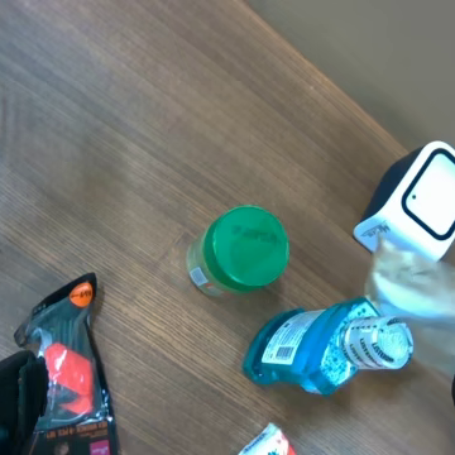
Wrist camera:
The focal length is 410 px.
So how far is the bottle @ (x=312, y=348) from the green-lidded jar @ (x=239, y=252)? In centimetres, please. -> 9.0 centimetres
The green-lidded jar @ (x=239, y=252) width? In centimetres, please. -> 6.1 centimetres
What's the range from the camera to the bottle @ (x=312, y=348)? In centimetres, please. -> 27.9 centimetres
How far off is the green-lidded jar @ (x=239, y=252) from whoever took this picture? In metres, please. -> 0.318 metres
